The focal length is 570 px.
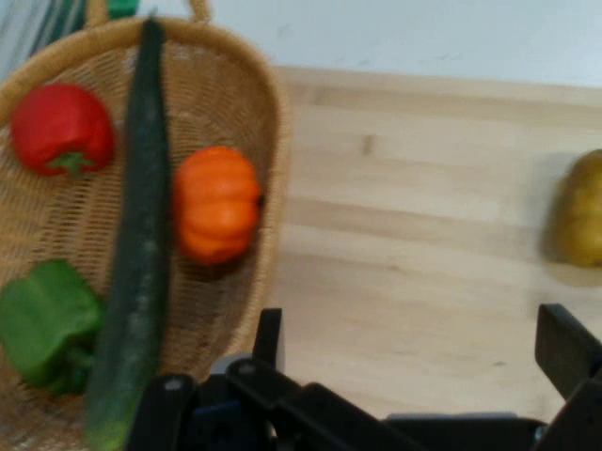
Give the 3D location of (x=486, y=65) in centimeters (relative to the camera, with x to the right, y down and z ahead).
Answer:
(17.0, -14.7, 52.7)

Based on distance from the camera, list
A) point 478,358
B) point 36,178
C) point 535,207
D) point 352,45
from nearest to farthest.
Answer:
point 478,358 → point 535,207 → point 36,178 → point 352,45

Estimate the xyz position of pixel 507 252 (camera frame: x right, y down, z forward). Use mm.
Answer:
(153, 20, 424)

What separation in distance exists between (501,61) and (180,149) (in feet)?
0.993

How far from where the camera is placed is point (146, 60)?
0.450 meters

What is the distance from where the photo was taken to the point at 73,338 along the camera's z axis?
1.187ft

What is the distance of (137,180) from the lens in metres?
0.403

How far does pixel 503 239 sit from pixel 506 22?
0.239 m

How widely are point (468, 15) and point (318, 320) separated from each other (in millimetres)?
341

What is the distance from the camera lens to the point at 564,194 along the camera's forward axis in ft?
1.312

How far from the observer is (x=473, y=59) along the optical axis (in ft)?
1.747

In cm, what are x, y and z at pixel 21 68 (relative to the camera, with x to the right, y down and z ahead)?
(-23.0, -12.9, 47.1)

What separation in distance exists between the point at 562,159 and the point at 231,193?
0.863ft

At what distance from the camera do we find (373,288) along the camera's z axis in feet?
1.402

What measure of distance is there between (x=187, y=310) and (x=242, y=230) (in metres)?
0.088

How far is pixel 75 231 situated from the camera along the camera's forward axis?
18.40 inches

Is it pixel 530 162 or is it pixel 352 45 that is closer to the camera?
pixel 530 162

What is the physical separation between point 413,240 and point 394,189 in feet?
0.159

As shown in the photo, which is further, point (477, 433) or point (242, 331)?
point (242, 331)

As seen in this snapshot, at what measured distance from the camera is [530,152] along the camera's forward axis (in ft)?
1.508

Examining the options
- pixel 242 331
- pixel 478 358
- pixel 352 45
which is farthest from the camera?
pixel 352 45

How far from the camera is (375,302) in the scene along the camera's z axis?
1.387ft

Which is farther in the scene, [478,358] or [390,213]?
[390,213]
